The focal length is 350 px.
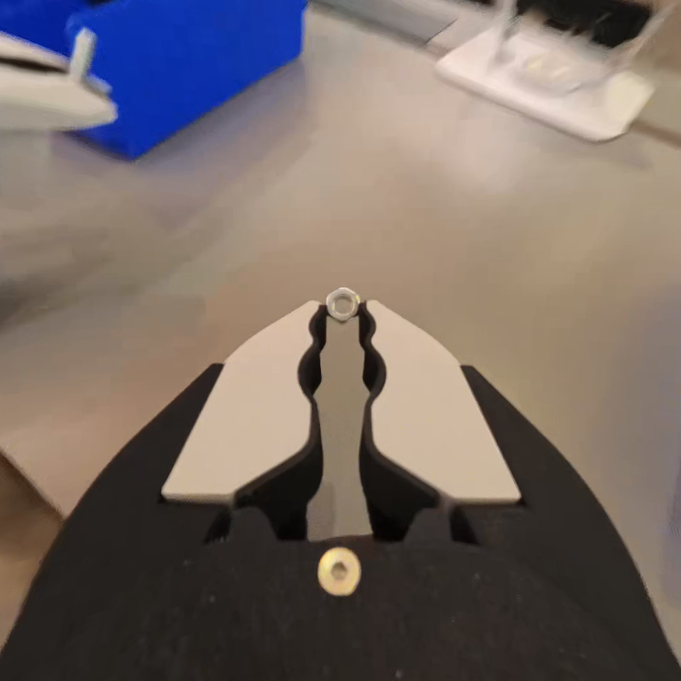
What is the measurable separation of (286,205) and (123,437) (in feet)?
0.693

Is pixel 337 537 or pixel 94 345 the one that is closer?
pixel 337 537

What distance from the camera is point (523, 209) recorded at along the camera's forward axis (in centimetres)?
30.8

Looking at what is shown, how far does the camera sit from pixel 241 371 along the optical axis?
0.303 feet

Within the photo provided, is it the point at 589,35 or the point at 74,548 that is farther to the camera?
the point at 589,35

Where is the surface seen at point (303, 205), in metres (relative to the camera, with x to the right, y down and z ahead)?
(-0.032, -0.117, 0.297)

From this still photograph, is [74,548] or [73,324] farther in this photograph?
[73,324]

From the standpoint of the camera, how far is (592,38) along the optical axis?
52.41 inches

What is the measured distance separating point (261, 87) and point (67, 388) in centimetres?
36.5

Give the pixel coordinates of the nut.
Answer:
(342,304)

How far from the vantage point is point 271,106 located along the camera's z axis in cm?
36.4

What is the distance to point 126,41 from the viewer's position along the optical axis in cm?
24.6

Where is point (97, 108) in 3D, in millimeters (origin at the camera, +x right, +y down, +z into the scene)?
(-124, -118, 174)

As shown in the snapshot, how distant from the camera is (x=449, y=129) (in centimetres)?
36.2

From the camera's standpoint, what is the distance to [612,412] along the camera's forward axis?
0.722 ft

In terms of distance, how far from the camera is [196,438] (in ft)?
0.244

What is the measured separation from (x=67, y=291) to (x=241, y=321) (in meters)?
0.124

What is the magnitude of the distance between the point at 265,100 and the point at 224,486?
424 mm
